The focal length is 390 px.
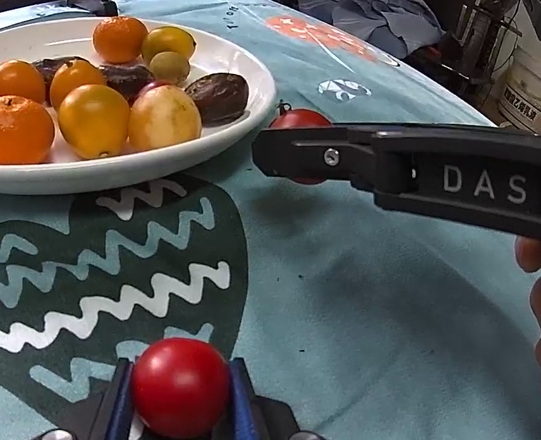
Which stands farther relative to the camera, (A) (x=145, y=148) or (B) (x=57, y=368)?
(A) (x=145, y=148)

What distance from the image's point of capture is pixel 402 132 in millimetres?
86

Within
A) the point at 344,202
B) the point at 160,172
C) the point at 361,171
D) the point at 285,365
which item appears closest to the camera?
the point at 361,171

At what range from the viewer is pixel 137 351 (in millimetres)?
124

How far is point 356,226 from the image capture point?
20.0 cm

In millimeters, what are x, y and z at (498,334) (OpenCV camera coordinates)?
(122, 52, 171)

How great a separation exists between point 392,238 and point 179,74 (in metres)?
0.18

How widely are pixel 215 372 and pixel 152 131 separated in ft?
0.37

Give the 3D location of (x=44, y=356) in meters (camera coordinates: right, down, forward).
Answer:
(-0.078, 0.047, 0.113)

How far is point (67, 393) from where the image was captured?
107 mm

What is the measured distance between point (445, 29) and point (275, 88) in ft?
4.34

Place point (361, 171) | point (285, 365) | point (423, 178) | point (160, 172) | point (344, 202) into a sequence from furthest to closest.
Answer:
1. point (344, 202)
2. point (160, 172)
3. point (285, 365)
4. point (361, 171)
5. point (423, 178)

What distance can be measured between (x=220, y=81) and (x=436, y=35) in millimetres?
1062

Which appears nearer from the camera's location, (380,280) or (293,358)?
(293,358)

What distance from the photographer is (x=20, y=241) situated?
0.467 feet

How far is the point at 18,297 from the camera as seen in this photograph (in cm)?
12.4

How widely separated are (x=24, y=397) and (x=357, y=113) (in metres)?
0.28

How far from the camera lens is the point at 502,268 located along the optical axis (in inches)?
8.05

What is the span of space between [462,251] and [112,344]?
190 mm

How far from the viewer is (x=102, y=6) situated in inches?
15.64

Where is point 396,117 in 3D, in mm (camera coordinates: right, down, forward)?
(104, -82, 295)

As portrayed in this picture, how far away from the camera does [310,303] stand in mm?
161
